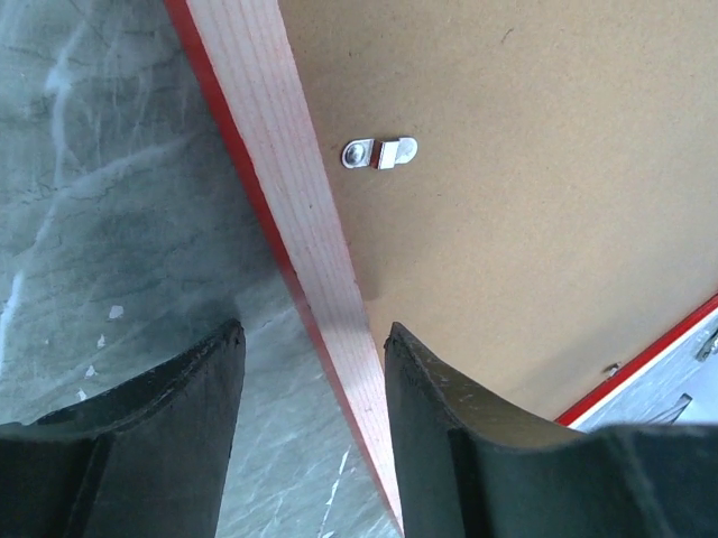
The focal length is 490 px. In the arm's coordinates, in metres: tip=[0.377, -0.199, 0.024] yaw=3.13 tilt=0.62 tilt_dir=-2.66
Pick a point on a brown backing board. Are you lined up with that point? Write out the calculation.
Brown backing board: pixel (606, 117)
Going straight down, the gripper lands at: (313, 328)
Gap right in the picture ~ 0.119 m
Gap up in the picture ~ 0.048 m
Picture right, in the arm's axes = (cos(yaw), sin(yaw)) = (cos(3.13), sin(3.13)) = (-1.000, 0.012)
Picture up, in the arm's axes = (-sin(yaw), cos(yaw)) = (-0.012, -1.000)
Move = gap right * picture right + gap up * picture up = 0.119 * (-1.000, 0.012) + 0.048 * (-0.012, -1.000) = (-0.120, -0.047) m
New position = tip + move = (0.377, -0.199) + (-0.120, -0.047) = (0.257, -0.246) m
Distance to move = sqrt((-0.120)**2 + (-0.047)**2) = 0.129 m
Lined up (within 0.02 m)? 0.129 >= 0.02, so no
